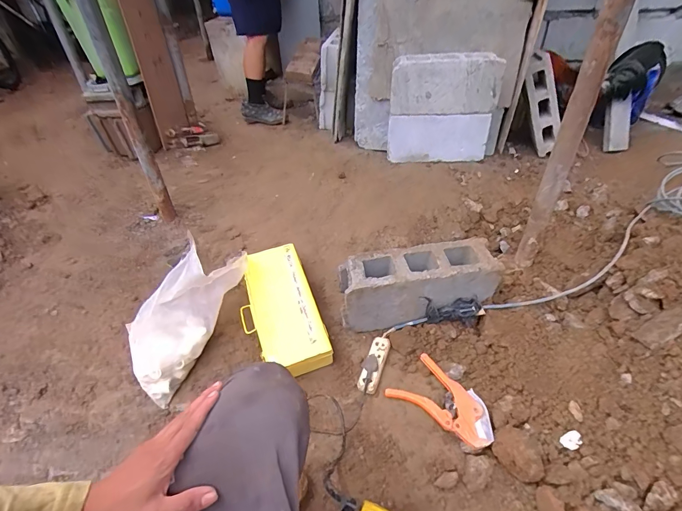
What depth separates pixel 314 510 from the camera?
0.707 meters

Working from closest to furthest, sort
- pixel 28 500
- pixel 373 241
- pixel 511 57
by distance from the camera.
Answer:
pixel 28 500
pixel 373 241
pixel 511 57

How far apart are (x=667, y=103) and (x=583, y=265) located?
167.6 centimetres

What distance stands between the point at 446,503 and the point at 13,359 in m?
1.157

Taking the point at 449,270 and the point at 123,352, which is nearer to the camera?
the point at 449,270

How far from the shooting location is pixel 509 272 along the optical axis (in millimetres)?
1018

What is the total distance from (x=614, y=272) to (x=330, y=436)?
2.594 ft

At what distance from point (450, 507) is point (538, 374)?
329mm

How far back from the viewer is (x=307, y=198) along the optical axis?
1.367m

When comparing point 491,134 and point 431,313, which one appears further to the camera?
point 491,134

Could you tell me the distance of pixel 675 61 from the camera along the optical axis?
6.133 feet

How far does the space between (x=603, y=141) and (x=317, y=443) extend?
175.0 centimetres

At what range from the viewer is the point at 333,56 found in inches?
65.46

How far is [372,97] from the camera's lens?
5.168ft

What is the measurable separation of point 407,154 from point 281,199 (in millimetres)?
587

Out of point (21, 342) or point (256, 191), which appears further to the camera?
point (256, 191)

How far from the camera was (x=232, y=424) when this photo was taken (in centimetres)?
41.7

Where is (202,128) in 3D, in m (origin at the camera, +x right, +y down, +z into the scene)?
(-0.712, -0.654, 1.855)

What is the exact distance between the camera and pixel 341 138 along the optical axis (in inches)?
70.04

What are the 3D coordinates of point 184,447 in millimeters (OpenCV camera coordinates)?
(-177, 217, 405)

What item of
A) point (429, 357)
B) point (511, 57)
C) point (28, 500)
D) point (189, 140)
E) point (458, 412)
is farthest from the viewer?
point (189, 140)

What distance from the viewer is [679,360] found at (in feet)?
2.239

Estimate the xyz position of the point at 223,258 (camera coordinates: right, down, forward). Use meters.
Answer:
(-0.387, 0.010, 1.184)
